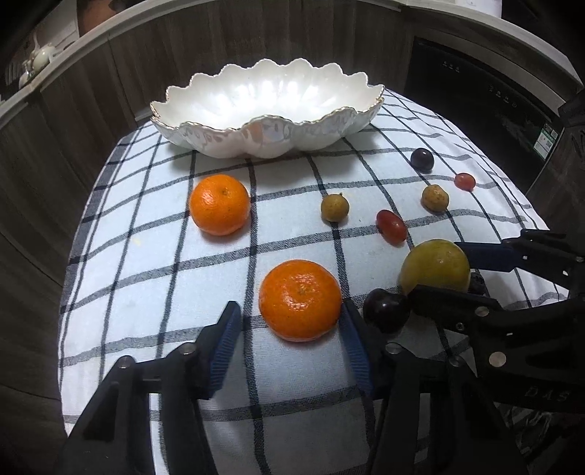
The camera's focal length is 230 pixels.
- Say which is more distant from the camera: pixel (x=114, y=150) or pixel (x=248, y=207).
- pixel (x=114, y=150)
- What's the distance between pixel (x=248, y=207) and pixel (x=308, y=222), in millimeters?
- approx. 48 mm
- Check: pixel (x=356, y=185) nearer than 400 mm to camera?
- yes
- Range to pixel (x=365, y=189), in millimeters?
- approx. 193 mm
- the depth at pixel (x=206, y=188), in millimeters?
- approx. 145 mm
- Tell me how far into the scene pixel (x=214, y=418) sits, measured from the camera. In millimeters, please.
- approx. 97 mm
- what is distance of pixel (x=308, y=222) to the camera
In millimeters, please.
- approx. 173 mm
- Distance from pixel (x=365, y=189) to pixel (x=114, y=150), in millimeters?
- approx. 372 mm
